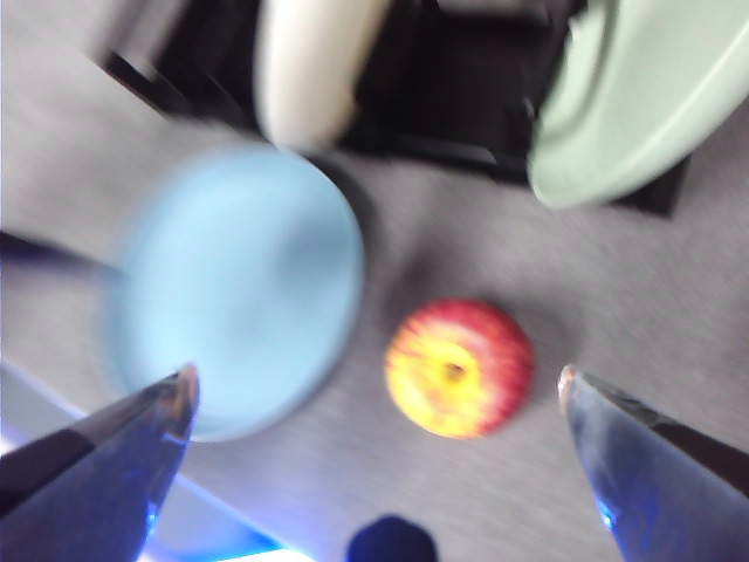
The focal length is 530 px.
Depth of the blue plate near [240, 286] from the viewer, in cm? 36.9 cm
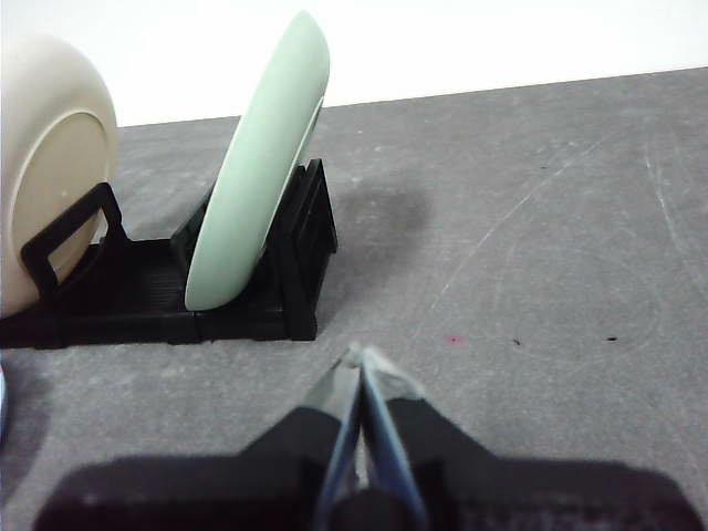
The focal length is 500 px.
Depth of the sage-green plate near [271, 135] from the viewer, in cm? 24.0 cm
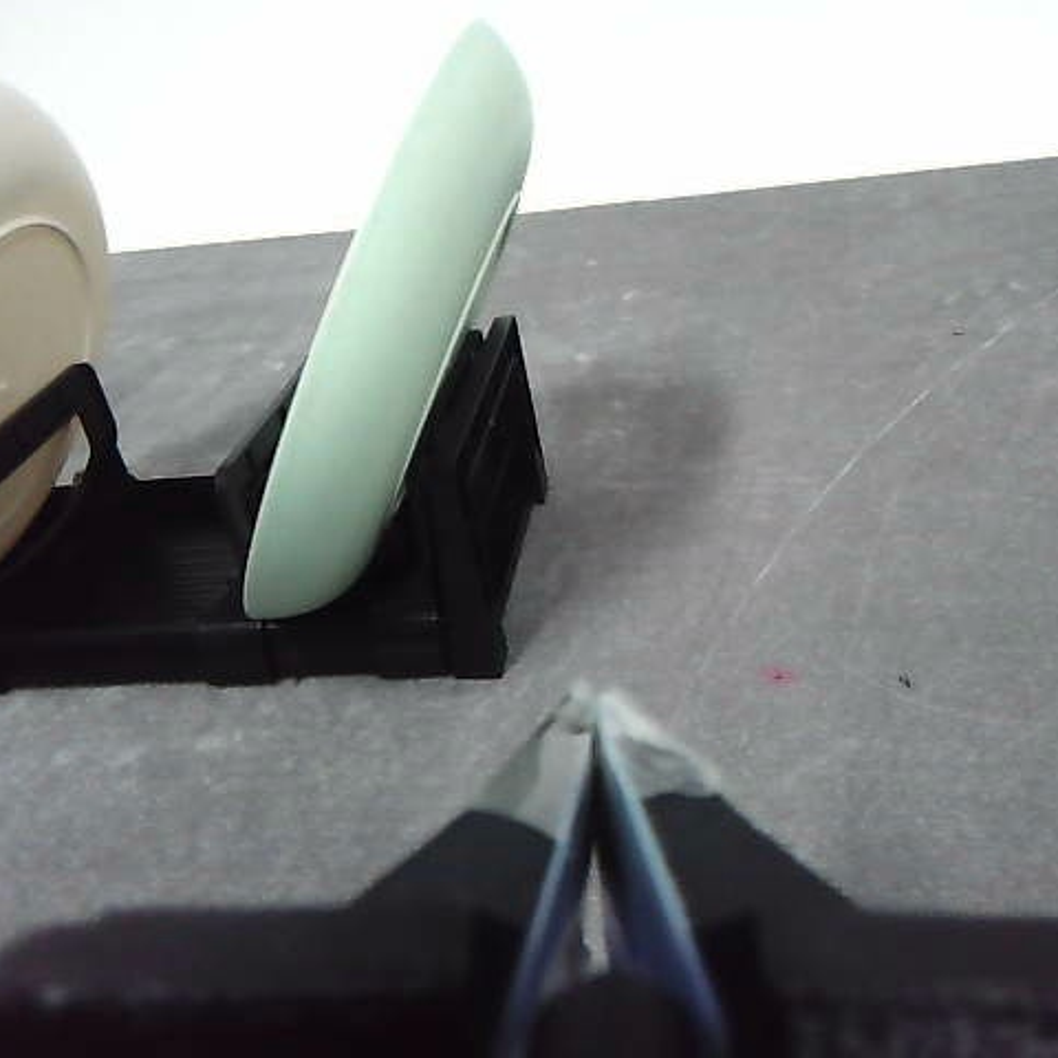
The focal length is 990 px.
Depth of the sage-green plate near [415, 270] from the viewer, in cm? 23.9 cm
